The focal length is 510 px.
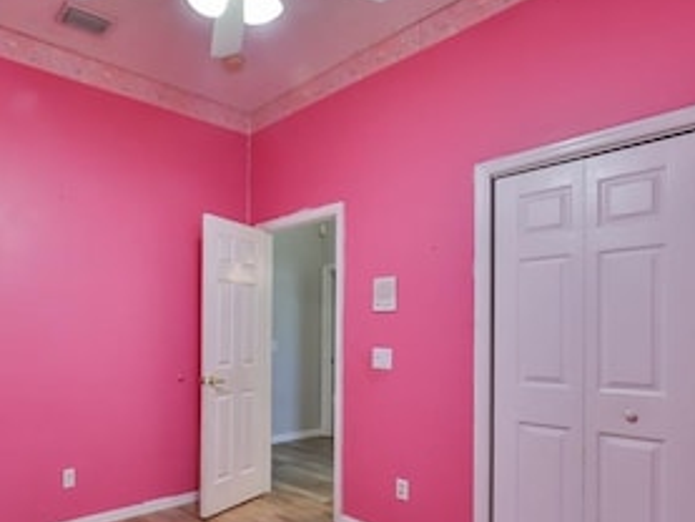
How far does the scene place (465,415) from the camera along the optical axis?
9.34 feet

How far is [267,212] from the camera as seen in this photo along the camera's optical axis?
392cm

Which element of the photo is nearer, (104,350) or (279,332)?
(104,350)

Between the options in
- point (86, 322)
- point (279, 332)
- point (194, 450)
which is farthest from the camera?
point (279, 332)

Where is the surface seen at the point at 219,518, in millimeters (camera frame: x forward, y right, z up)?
(3070, -854, -1705)

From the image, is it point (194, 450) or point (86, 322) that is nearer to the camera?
point (86, 322)

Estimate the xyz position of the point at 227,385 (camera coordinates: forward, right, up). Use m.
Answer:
(3.35, -0.86, -0.87)

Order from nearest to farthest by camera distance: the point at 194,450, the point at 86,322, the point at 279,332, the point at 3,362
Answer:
the point at 3,362, the point at 86,322, the point at 194,450, the point at 279,332

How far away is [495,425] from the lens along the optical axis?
276cm

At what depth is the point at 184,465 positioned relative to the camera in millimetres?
3308

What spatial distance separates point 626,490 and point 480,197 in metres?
1.45

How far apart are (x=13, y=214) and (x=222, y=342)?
1.54 meters

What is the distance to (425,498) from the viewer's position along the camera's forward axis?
114 inches

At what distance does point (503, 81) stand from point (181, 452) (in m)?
2.88

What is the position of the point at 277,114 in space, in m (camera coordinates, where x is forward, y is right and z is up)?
(3.94, -0.60, 1.04)

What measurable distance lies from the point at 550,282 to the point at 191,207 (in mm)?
2256

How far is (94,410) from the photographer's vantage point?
284 centimetres

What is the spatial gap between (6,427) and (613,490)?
2975 mm

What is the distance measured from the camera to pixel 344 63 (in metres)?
3.54

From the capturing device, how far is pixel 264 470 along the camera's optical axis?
143 inches

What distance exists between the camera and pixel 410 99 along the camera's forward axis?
3271mm

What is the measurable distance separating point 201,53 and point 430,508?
2953 mm

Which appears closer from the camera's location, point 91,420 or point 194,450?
point 91,420
